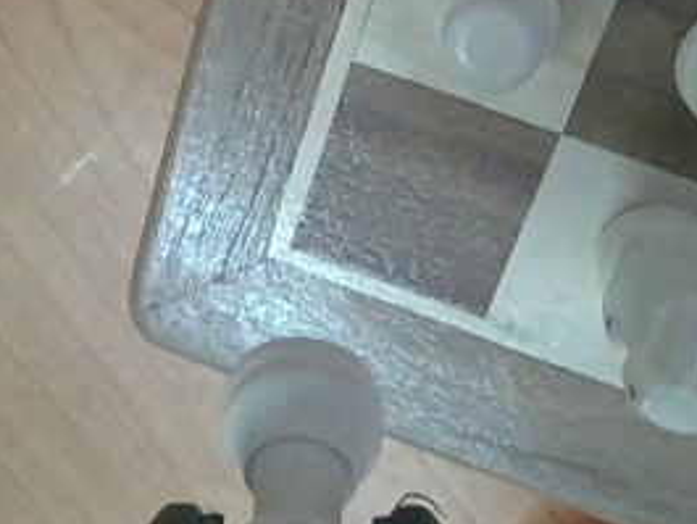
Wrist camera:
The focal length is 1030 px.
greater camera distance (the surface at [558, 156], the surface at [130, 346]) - The surface at [130, 346]
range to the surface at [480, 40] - 11.3 centimeters
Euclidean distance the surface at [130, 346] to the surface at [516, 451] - 7.6 centimeters
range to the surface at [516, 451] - 16.2 centimeters
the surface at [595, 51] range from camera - 13.8 centimeters
